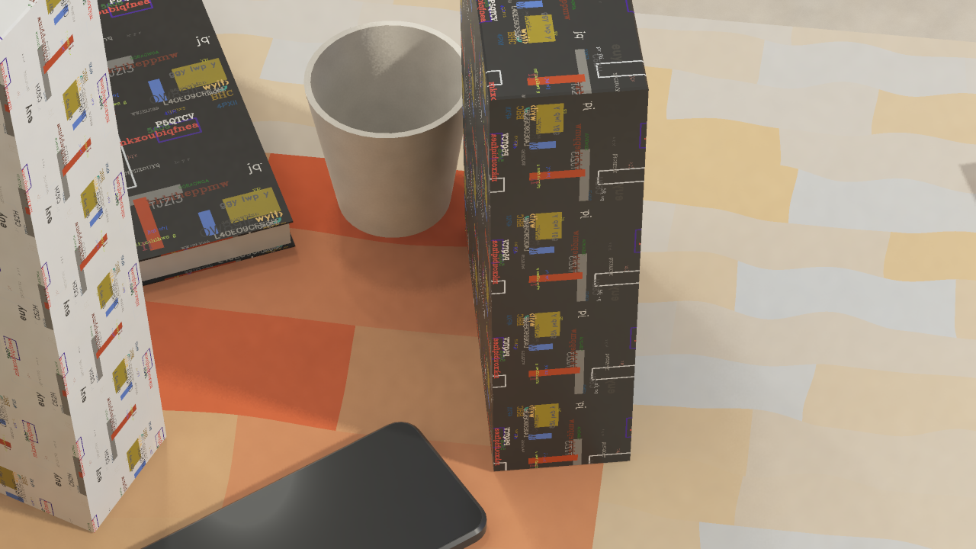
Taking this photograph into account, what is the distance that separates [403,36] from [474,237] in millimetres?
117

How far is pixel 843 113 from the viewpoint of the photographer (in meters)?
1.27

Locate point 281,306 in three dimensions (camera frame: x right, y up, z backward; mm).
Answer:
(-93, -14, -1190)

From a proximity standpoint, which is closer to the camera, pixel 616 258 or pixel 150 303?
pixel 616 258

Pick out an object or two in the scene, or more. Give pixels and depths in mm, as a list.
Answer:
- box (554, 222): 1013 mm

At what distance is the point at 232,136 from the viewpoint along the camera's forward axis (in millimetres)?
1237

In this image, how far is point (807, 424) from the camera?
3.746 feet

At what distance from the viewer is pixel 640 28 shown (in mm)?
1310

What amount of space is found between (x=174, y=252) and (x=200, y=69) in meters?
0.12

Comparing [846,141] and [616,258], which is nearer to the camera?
[616,258]

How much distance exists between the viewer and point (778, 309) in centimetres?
118.6

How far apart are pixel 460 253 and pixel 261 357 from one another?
4.20 inches

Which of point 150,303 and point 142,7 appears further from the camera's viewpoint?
point 142,7

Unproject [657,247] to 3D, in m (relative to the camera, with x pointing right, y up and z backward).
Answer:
(0.078, 0.012, -1.212)

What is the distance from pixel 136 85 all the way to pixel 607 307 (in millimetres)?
316

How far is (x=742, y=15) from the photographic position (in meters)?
2.32

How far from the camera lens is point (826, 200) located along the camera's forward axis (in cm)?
123.1

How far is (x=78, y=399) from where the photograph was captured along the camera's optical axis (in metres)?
1.05
